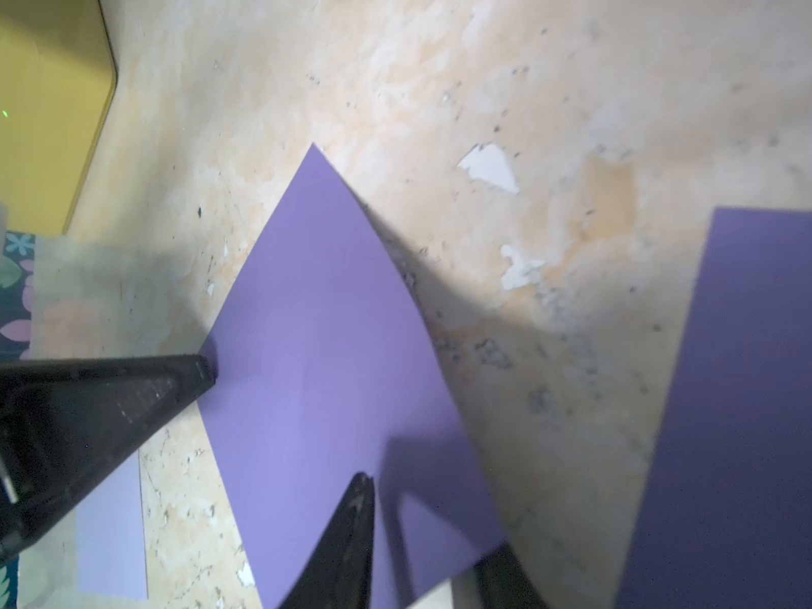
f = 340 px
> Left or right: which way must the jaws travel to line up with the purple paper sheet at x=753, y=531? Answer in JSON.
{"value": "right"}
